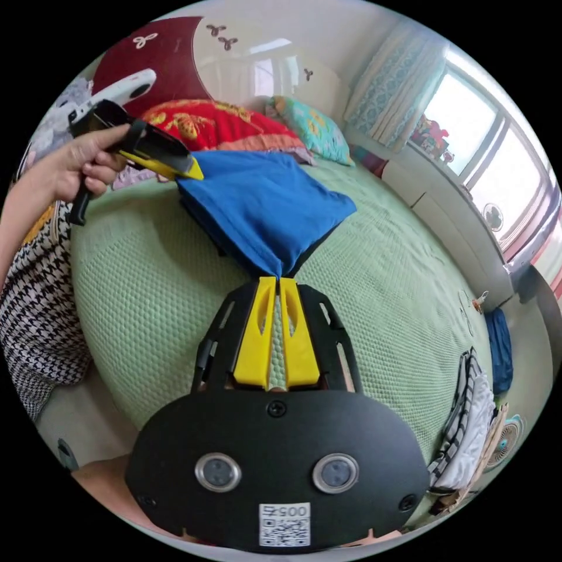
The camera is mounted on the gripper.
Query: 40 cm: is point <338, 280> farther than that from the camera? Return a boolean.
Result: false
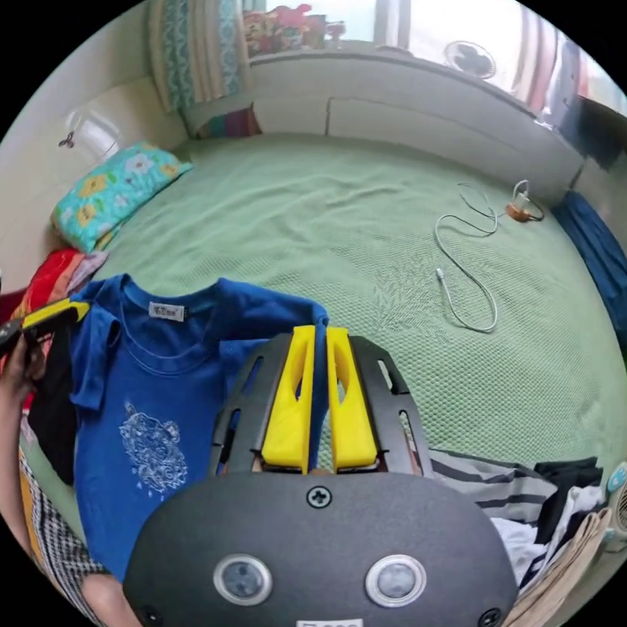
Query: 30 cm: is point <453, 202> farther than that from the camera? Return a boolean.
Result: true
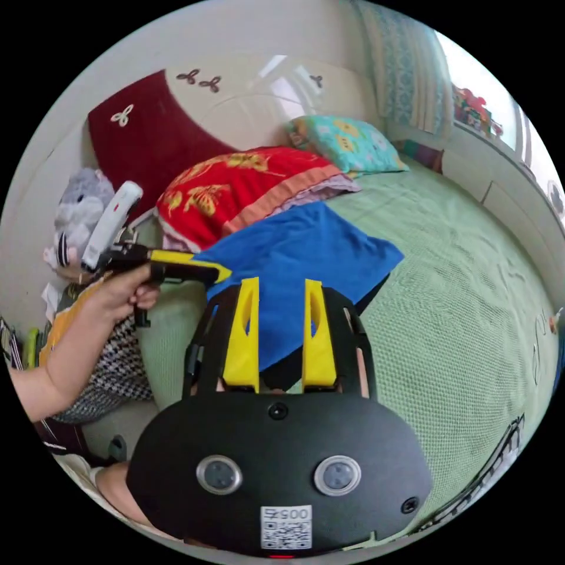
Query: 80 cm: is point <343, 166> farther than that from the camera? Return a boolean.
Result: false
